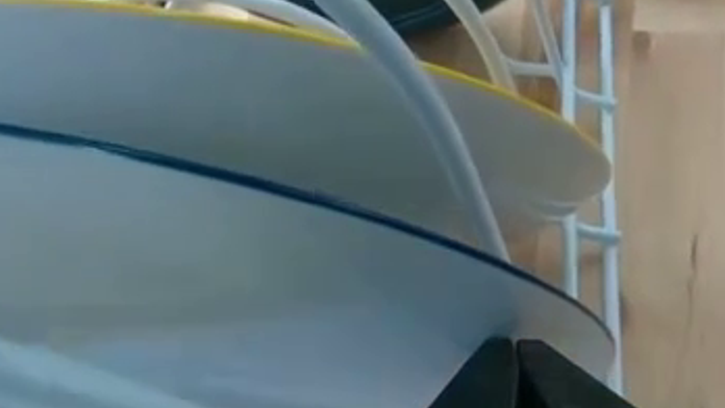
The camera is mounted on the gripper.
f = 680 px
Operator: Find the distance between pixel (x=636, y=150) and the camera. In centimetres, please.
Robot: 28.7 centimetres
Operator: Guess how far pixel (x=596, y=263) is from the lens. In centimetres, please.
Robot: 26.3 centimetres
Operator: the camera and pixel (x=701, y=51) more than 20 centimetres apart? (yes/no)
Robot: yes
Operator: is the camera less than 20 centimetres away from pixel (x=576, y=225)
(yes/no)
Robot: no
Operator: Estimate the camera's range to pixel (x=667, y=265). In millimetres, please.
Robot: 255 millimetres
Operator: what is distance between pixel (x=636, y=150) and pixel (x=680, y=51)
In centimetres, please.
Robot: 6.2 centimetres
